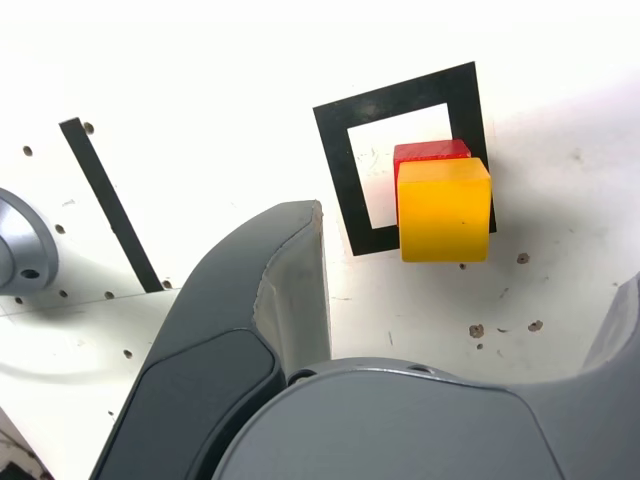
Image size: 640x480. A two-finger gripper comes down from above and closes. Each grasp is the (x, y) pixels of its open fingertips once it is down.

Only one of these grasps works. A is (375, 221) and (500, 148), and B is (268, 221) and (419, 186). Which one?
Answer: A

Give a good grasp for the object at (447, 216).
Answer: [[378, 203], [502, 197]]

